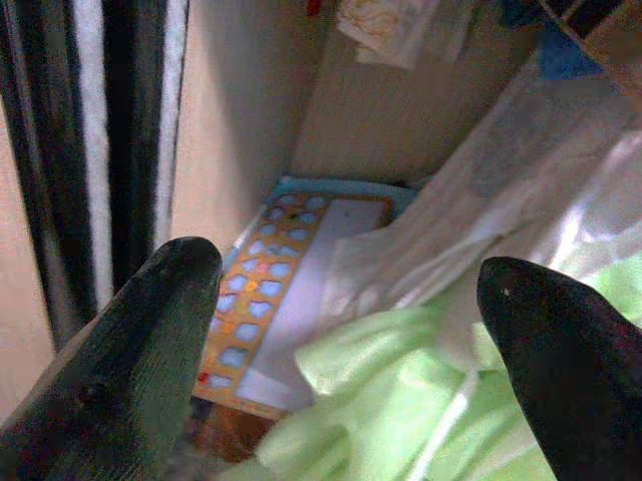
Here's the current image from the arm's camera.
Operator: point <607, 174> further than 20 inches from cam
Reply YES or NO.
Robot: NO
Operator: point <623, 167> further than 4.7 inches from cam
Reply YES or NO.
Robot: YES
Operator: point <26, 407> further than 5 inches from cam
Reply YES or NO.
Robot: NO
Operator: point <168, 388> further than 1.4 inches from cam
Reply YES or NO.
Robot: YES
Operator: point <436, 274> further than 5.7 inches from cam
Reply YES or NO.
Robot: YES
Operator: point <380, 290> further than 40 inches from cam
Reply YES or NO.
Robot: NO
